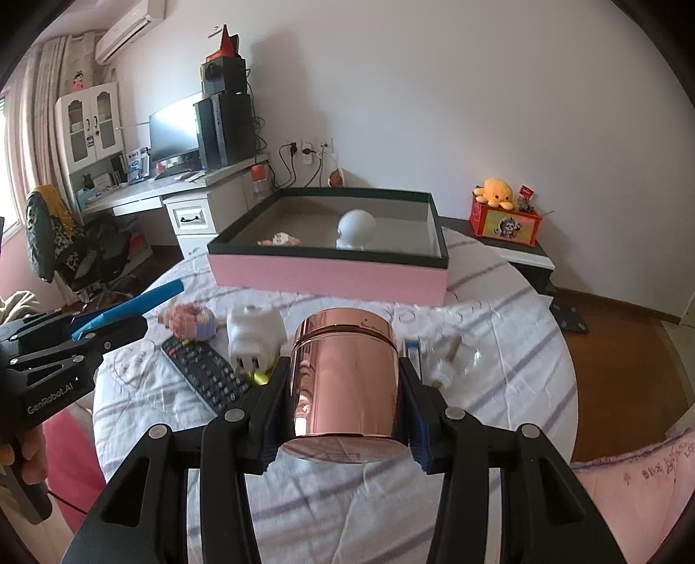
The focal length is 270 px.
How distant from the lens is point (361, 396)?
0.080 meters

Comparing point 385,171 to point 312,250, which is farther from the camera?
point 385,171

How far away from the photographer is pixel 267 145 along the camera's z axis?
4.146 ft

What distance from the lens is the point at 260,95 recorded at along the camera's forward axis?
1.084m

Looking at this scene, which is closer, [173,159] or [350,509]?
[350,509]

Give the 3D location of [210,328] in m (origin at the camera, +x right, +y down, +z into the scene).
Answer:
(-0.127, 0.030, 0.236)

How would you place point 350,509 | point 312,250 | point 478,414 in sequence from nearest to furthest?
1. point 350,509
2. point 478,414
3. point 312,250

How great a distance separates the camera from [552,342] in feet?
0.706

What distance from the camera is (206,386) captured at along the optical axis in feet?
0.620

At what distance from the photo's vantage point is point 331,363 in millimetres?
89

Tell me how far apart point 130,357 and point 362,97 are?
1.329m

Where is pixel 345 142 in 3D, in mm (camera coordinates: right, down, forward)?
(19, -771, 1173)

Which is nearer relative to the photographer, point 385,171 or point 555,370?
point 555,370

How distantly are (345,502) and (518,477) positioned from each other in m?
0.122

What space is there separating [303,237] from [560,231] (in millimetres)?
1487

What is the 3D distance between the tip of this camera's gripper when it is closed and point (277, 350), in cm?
8.7

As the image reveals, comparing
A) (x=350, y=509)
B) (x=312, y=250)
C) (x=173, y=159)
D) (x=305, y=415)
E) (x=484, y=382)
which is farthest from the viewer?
(x=173, y=159)

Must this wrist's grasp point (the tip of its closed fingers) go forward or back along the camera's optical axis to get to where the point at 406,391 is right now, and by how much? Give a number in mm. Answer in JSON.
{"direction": "back", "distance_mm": 42}

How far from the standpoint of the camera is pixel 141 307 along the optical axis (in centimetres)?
14.9

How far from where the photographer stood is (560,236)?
1.117m

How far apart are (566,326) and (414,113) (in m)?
1.385

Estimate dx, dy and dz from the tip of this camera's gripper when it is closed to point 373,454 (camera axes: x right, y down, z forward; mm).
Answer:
(11, 22, -42)

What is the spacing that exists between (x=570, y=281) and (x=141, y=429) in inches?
77.22

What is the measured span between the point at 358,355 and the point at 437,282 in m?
0.191

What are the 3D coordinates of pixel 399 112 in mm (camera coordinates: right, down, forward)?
(273, -868, 1020)

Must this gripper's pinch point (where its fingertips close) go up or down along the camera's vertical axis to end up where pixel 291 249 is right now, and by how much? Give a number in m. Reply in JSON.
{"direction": "up", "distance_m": 0.086}

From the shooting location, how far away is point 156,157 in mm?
1250
